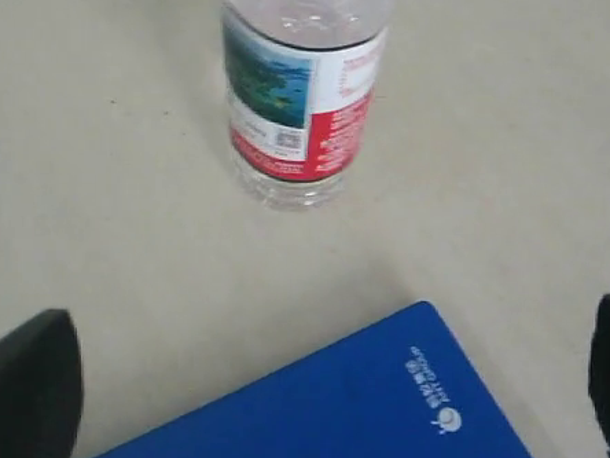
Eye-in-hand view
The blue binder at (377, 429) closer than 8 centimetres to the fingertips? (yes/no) no
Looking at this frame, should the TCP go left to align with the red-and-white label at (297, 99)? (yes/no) yes
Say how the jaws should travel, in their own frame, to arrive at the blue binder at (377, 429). right by 1.6 centimetres, down by 12.0 centimetres and forward by 11.6 centimetres
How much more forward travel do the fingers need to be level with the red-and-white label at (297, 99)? around 13.6 centimetres
